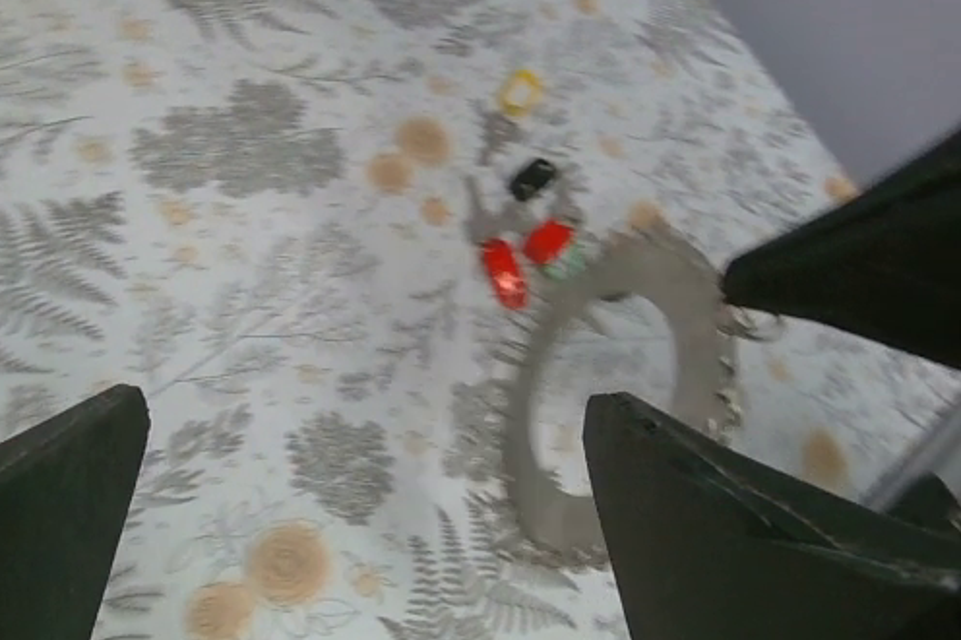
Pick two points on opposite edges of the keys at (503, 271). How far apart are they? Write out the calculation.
Actual size ≈ 4.8 cm
Endpoints: (493, 240), (516, 310)
Size in the image = sqrt((516 - 493)^2 + (310 - 240)^2) = 74 px
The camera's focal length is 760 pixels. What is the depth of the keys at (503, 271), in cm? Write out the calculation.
Distance = focal length * actual size / size in the image = 760 * 4.8 / 74 = 49.3 cm
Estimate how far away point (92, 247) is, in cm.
40.7
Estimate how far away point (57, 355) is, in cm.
37.8
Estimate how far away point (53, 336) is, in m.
0.382
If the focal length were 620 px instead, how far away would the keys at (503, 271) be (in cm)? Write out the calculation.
Distance = focal length * actual size / size in the image = 620 * 4.8 / 74 = 40.2 cm
